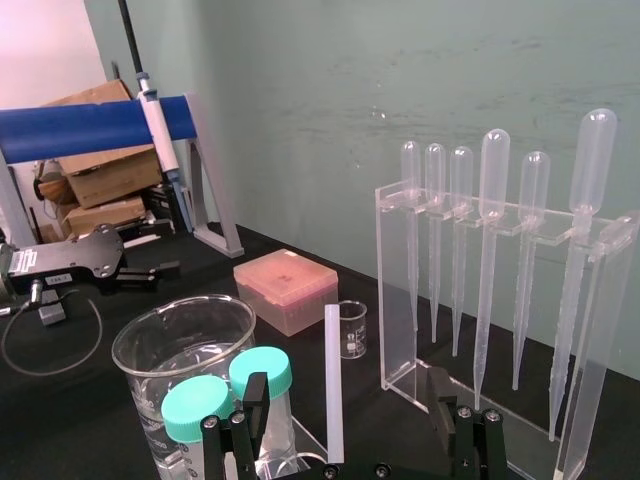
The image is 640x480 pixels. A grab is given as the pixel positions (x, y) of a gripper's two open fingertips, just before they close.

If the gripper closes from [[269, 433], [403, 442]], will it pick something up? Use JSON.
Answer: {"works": true}

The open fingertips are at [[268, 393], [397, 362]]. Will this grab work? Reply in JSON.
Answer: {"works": true}

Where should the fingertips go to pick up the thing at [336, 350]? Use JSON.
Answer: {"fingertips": [[293, 384], [376, 388]]}

